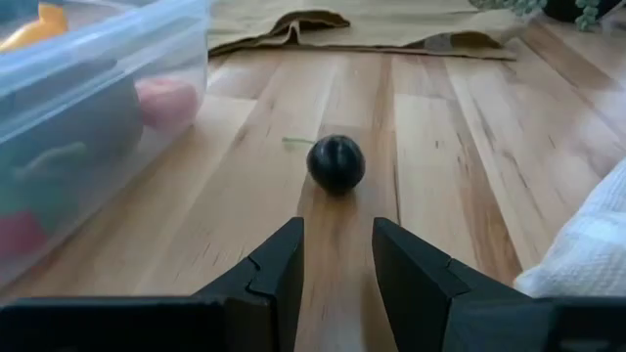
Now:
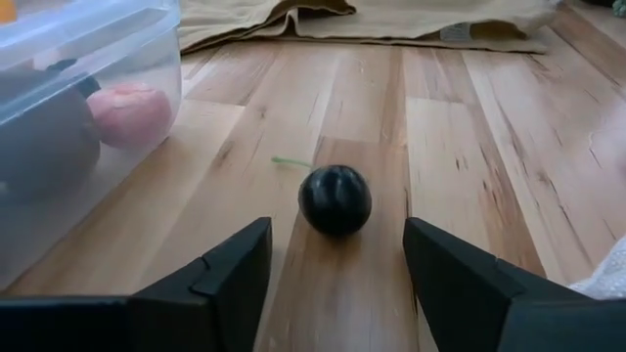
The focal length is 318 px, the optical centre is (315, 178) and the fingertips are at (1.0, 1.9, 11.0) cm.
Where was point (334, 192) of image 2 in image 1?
[336, 157]
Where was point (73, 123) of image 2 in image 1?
[127, 104]
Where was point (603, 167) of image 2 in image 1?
[557, 148]
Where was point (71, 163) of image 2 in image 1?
[123, 136]
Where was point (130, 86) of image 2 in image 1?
[166, 79]
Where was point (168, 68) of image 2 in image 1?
[197, 65]
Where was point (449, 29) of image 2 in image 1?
[432, 39]
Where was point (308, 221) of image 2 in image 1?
[315, 180]
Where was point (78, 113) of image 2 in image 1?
[131, 97]
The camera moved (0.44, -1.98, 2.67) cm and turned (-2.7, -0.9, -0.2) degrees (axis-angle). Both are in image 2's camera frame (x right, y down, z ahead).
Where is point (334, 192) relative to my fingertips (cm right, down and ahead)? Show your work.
In image 1: (336, 157)
Lens distortion: small
With the camera's turn undone = (336, 157) rotated by (2.7, 0.9, 0.2) degrees = (341, 142)
Parallax in y = 142 - 192 = -50 px
Pixels from centre = 142 - 178 = -36 px
Depth = (focal length · move down - pixels from centre · move ahead) / parallax = (318 · (-1.98) - (-36) · 2.67) / (-50) = (-629.64 - (-96.12)) / (-50) = -533.52 / (-50) = 10.7 cm
Right of the camera = (x - centre x) · depth / focal length = (334 - 315) · 10.7 / 318 = 0.6 cm
Down from the camera = (y - centre y) · depth / focal length = (192 - 178) · 10.7 / 318 = 0.5 cm
From the fingertips = (right, down, depth) - fingertips = (0.6, 0.5, 10.7) - (1.0, 1.9, 11.0) = (-0.4, -1.4, -0.3) cm
Would closing now pinch that exact spot? maybe
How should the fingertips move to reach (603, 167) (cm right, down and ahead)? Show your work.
In image 1: (557, 148)
Lens distortion: small
With the camera's turn undone = (557, 148) rotated by (2.7, 0.9, 0.2) degrees = (566, 133)
Parallax in x = 566 - 603 = -37 px
Pixels from centre = 566 - 315 = 251 px
Depth = (focal length · move right - pixels from centre · move ahead) / parallax = (318 · 0.44 - 251 · 2.67) / (-37) = (139.92 - 670.17) / (-37) = -530.25 / (-37) = 14.3 cm
Right of the camera ≈ 13.2 cm
Down from the camera ≈ -0.5 cm
From the fingertips = (right, down, depth) - fingertips = (13.2, -0.5, 14.3) - (1.0, 1.9, 11.0) = (12.2, -2.4, 3.3) cm
Would closing now pinch that exact spot? no
